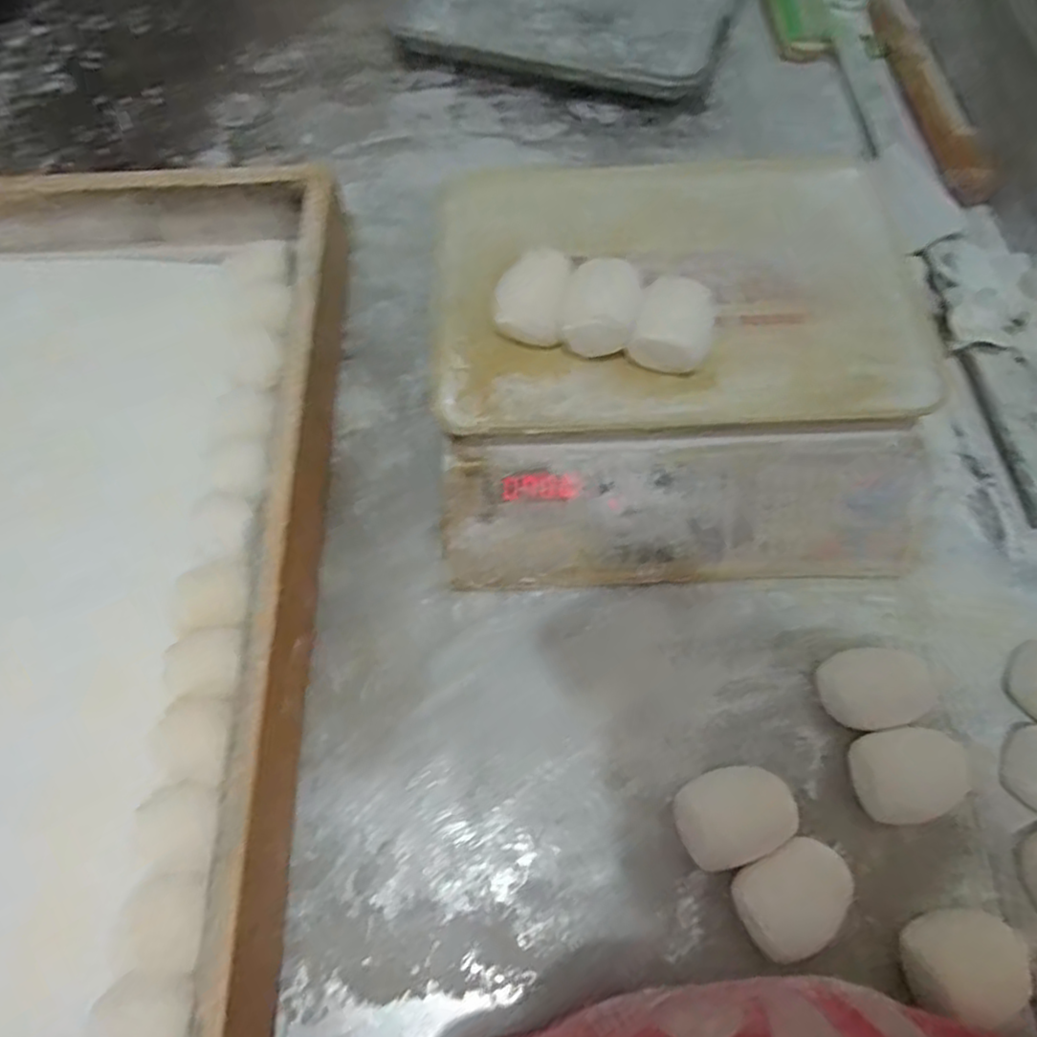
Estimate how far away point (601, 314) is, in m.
0.43
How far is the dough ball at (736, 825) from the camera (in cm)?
43.2
